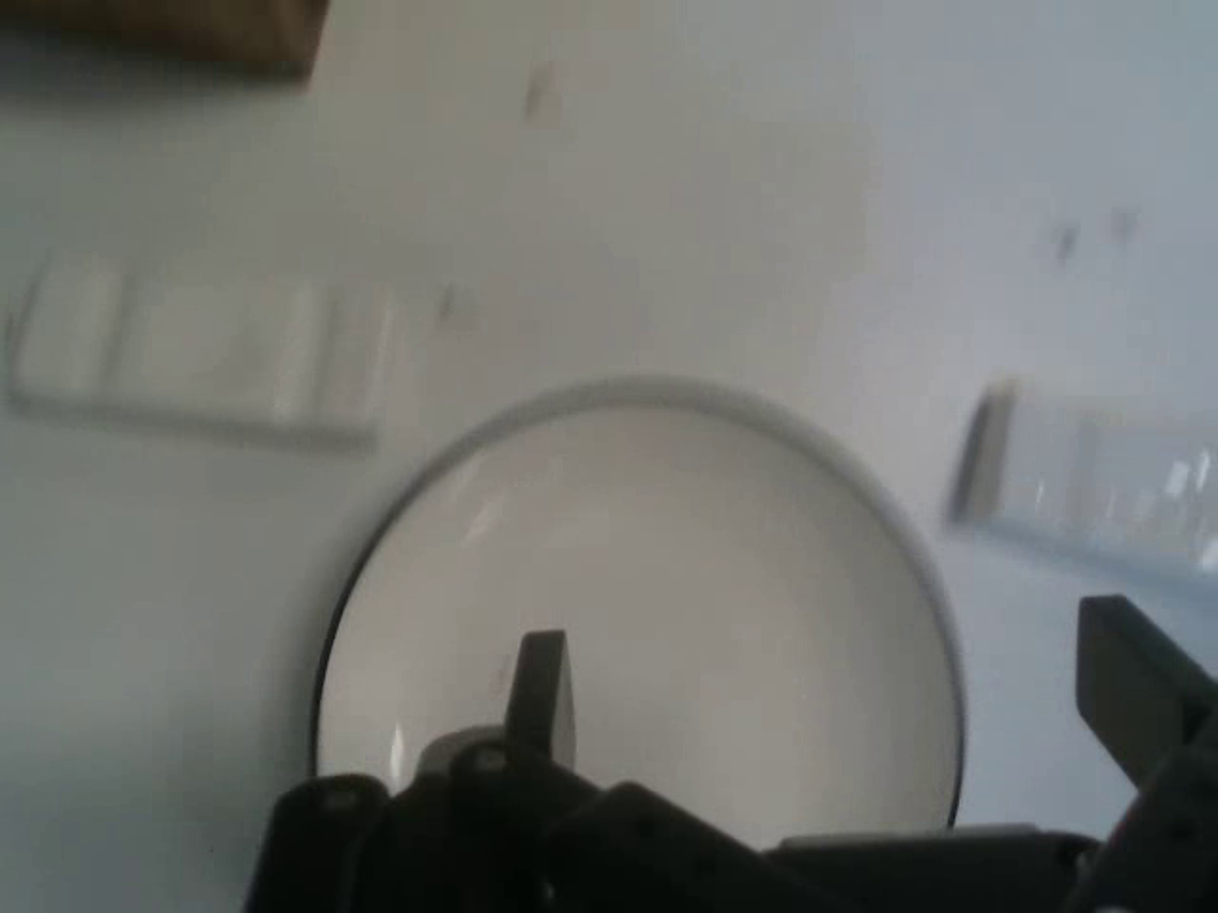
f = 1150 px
<question>is the small white ridged block at (280, 356) thinner than 32 millimeters across
Return a boolean.</question>
<answer>false</answer>
<question>Work out how long the small white ridged block at (280, 356) is.</question>
<answer>112 millimeters</answer>
